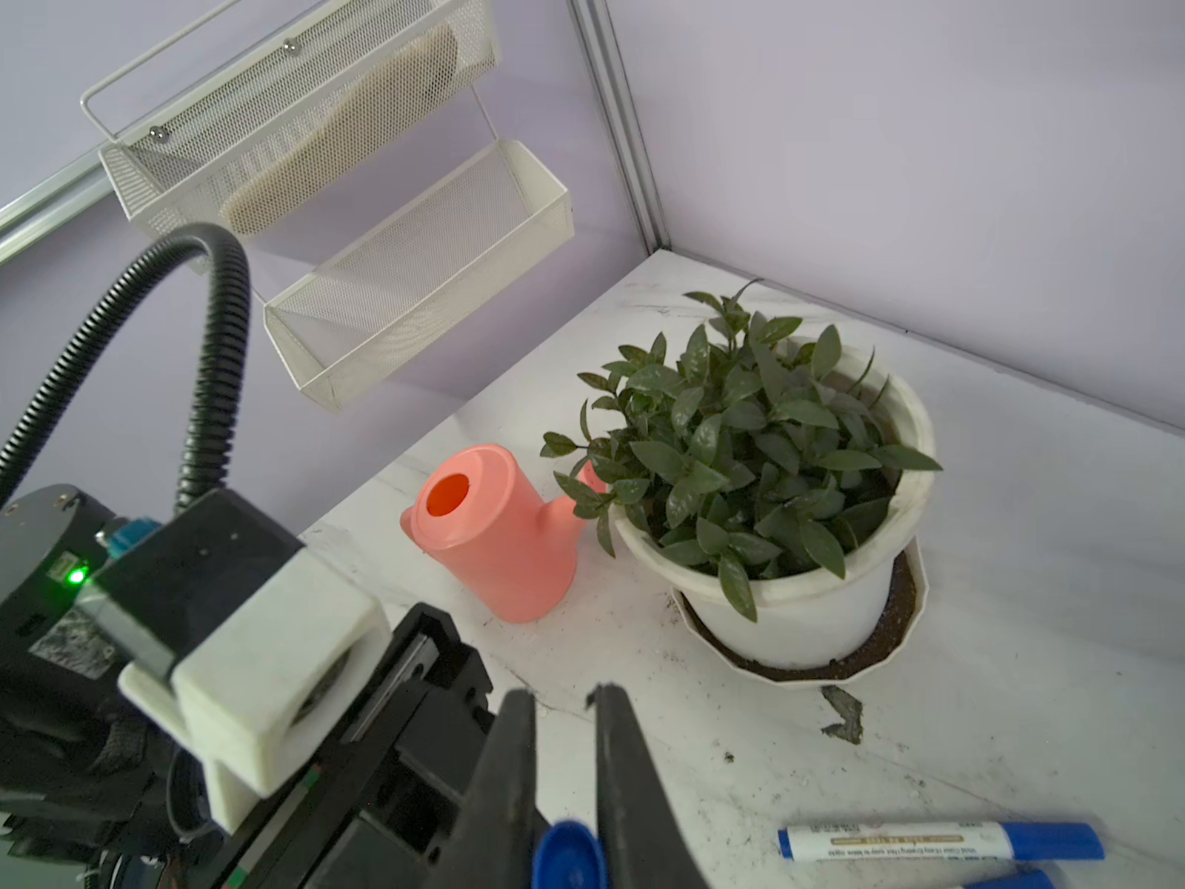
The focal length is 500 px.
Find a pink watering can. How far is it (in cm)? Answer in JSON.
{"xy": [482, 523], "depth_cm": 36.0}
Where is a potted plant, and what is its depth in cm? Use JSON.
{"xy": [763, 467], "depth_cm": 23.1}
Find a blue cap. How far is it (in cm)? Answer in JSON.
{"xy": [1040, 841], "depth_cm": 23.2}
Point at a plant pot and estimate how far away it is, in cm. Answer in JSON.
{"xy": [813, 627], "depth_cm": 27.4}
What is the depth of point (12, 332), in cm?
48.2
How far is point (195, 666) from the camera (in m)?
0.085
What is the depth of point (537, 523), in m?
0.385
